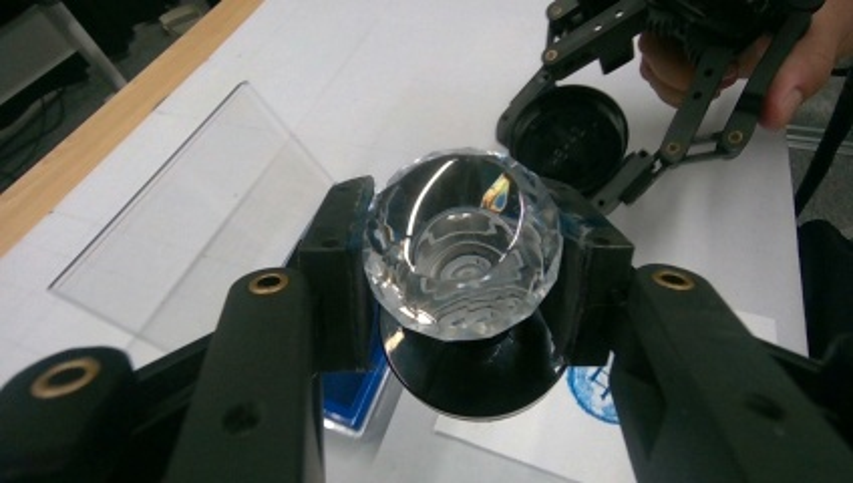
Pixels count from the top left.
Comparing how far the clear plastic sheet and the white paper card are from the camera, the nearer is the white paper card.
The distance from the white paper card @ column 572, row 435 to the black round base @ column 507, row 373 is 12 cm.
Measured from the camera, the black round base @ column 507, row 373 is 11 cm away.
